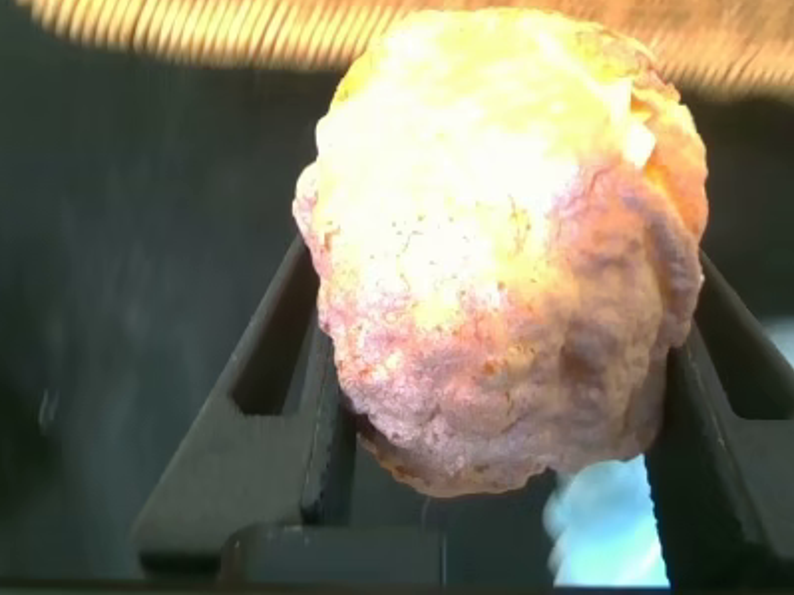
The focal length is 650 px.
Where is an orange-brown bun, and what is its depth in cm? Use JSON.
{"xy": [496, 247], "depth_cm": 7.3}
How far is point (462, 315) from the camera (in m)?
0.072
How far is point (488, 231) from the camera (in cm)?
7.3
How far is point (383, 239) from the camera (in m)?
0.076
